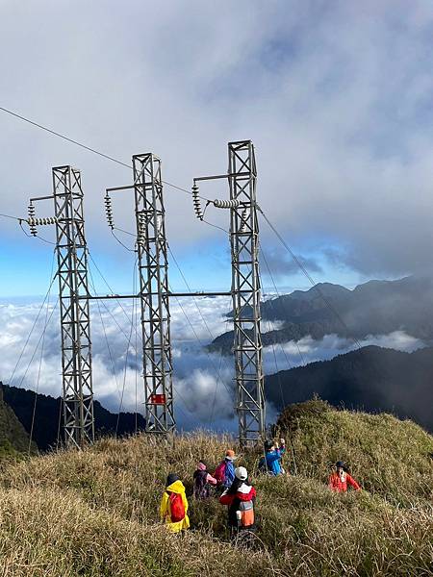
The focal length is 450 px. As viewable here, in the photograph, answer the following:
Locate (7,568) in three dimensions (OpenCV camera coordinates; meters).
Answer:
(-2.20, 2.95, 4.76)

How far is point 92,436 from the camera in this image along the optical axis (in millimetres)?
22938

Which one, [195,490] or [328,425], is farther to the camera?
[328,425]

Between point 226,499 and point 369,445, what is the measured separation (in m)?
8.54

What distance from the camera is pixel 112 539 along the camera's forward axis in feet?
19.0

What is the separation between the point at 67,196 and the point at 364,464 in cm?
1692

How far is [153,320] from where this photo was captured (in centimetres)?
2031

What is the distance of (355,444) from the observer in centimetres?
1451

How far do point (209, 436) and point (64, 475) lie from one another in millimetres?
5533

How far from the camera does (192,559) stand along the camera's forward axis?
231 inches

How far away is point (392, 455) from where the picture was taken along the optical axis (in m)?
14.3

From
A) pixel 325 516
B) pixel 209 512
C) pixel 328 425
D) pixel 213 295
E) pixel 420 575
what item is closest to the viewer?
pixel 420 575

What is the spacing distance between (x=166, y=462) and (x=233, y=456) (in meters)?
3.57

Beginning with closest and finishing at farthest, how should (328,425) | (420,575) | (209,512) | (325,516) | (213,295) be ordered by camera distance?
(420,575) → (325,516) → (209,512) → (328,425) → (213,295)

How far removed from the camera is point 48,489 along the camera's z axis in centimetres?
921

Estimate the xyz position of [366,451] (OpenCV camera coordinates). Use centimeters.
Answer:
(473, 515, 1431)

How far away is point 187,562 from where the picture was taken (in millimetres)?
5719

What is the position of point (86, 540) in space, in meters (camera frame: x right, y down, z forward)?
(-1.65, 3.19, 5.73)

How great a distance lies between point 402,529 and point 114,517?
12.9 ft

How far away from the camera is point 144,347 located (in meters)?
20.4

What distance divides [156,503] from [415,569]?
6.63 m

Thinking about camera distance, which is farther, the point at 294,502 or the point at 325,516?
the point at 294,502

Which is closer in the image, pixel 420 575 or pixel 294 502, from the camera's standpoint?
pixel 420 575
